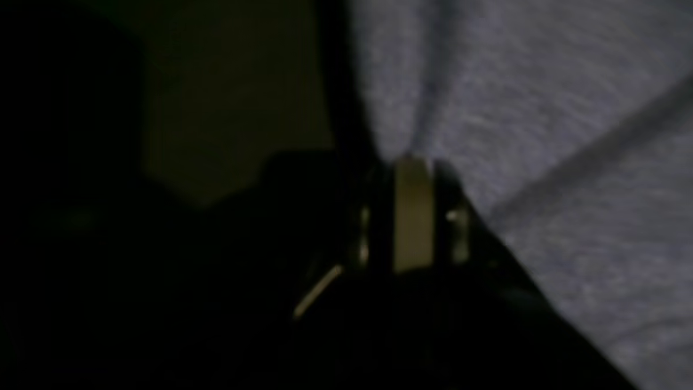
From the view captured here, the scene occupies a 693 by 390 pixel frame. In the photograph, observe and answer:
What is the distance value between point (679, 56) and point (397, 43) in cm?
8.4

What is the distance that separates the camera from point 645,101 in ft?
0.425

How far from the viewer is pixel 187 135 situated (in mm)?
111

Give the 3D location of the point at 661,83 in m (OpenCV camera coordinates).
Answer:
(0.090, -0.032, 0.130)

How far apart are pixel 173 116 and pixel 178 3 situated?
25mm

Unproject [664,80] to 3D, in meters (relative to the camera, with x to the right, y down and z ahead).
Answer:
(0.091, -0.033, 0.131)

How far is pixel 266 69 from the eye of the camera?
0.376ft

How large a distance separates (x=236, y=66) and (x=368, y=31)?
32 millimetres

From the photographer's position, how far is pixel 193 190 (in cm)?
11.1

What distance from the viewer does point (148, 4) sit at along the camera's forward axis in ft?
0.366

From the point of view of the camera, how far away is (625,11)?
0.130 m

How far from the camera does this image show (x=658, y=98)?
130 mm

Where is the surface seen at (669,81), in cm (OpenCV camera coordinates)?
(9.2, -3.3, 13.1)

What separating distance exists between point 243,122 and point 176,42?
0.022m

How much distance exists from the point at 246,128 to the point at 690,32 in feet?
0.419

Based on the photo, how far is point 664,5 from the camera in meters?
0.132

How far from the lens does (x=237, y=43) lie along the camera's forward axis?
0.114 metres
